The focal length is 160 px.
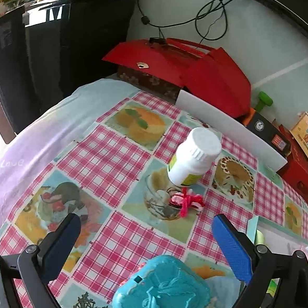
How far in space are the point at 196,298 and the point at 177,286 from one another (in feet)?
0.079

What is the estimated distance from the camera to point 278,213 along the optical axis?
0.291 m

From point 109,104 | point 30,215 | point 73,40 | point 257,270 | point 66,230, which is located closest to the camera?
point 257,270

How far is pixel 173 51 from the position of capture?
1.696 feet

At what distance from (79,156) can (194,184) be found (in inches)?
8.34

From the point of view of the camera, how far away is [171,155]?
312mm

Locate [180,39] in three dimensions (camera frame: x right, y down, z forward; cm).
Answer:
(10.0, -41.7, 47.2)

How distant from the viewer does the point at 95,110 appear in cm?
33.3

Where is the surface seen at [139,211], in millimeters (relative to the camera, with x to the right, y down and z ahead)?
(-21, 85, 230)

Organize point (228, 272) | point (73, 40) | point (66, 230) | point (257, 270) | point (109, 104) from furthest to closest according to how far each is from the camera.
point (73, 40)
point (109, 104)
point (228, 272)
point (66, 230)
point (257, 270)

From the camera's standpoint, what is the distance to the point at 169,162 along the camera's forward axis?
0.300 metres

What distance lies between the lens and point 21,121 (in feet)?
1.460

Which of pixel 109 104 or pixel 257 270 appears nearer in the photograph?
pixel 257 270

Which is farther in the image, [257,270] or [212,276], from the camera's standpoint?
[212,276]

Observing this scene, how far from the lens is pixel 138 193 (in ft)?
0.806

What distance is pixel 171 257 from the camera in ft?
0.422

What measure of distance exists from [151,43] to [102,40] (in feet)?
0.662

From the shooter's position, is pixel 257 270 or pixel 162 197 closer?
pixel 257 270

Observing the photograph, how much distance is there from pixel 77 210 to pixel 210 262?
0.219 metres

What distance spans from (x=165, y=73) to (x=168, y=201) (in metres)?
0.384

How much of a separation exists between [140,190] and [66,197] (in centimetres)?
11.7

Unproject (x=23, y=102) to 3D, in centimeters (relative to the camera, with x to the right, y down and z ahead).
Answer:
(-46.0, -20.2, 41.1)

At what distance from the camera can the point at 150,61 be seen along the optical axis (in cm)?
47.5
